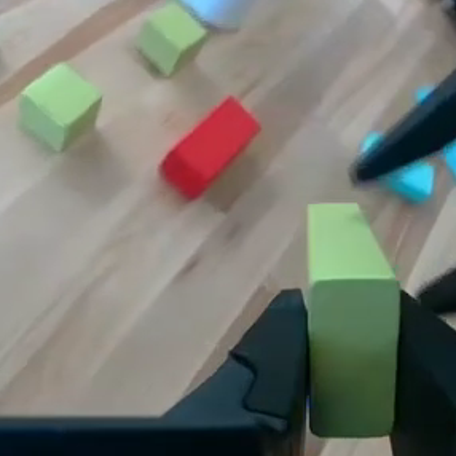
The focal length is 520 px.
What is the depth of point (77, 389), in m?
0.248
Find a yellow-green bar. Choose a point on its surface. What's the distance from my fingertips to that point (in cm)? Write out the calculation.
Where the fingertips would meet: pixel (344, 318), depth ≈ 11.0 cm
Yellow-green bar: pixel (351, 319), depth ≈ 8.5 cm
Ahead = object depth − fingertip depth = 8.5 − 11.0 = -2.5 cm
Right of the fingertips ≈ -0.1 cm
Down from the fingertips ≈ -0.4 cm
Total distance = √(ahead² + right² + down²) = √((-2.5)² + (-0.1)² + (-0.4)²) = 2.5 cm
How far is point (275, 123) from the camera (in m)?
0.366
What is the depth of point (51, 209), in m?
0.272
